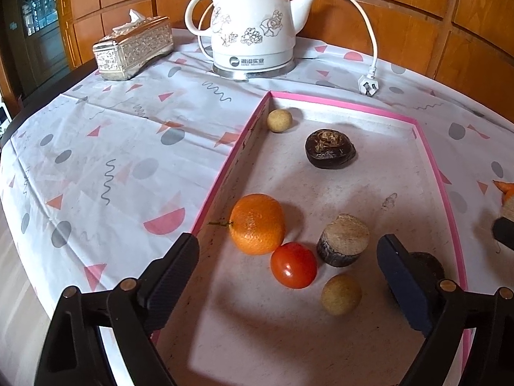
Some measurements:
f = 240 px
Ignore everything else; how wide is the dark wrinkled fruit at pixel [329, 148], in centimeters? 4.4 centimeters
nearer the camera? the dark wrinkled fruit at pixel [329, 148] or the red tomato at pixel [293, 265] the red tomato
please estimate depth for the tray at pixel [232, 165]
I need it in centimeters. 18.9 centimeters
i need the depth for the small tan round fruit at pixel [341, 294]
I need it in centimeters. 12.0 centimeters
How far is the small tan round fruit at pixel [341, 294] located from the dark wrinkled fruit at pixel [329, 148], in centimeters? 12.8 centimeters
